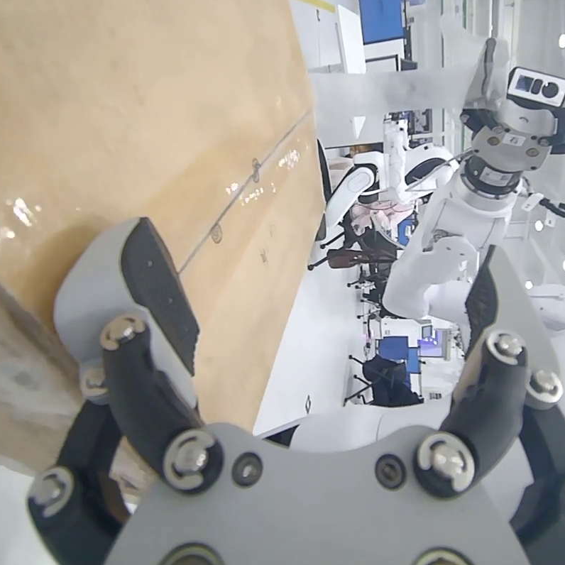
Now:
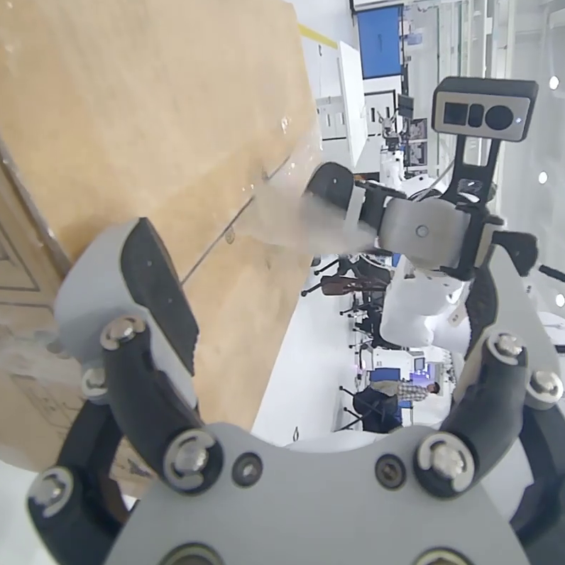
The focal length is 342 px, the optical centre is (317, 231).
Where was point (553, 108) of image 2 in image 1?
[562, 67]
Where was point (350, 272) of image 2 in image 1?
[356, 245]
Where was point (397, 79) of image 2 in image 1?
[399, 43]
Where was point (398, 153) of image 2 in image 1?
[402, 122]
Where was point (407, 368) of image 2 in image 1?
[414, 336]
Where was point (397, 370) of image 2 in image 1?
[405, 338]
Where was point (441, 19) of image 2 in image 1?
out of view
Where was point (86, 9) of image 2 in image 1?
out of view
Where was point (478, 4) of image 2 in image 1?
out of view
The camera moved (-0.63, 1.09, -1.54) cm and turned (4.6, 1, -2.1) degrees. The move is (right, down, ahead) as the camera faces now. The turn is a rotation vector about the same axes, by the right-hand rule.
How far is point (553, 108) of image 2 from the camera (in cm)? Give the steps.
Match in image 1: (562, 67)
Lens distortion: too large to triangulate
Depth by eye ≈ 553.4 cm
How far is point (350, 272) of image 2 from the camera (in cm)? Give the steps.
Match in image 1: (356, 245)
Lens distortion: small
With the camera's turn undone = (356, 245) rotated by (-4.6, -1, 2.1) degrees = (349, 274)
Disparity in y = 274 - 272 = 2 px, too small to triangulate
Depth by eye ≈ 312.2 cm
